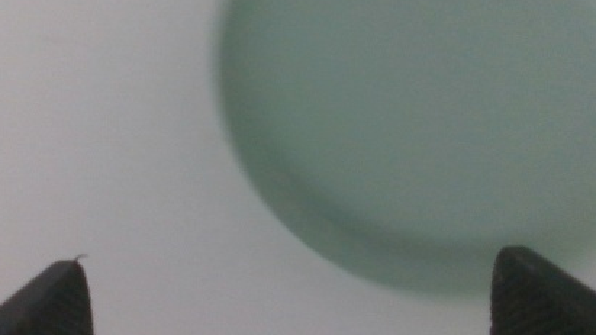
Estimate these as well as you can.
The 3D distance between pixel (179, 226) and pixel (537, 22) comes to 0.180 m.
Pixel (171, 28) sits 0.294 m from the camera.
Pixel (250, 16) has a depth from the camera of 0.294 m.
Relative to the camera, pixel (593, 264) sits at a depth of 0.276 m.
The distance between the lens and pixel (137, 184) is 0.287 m.
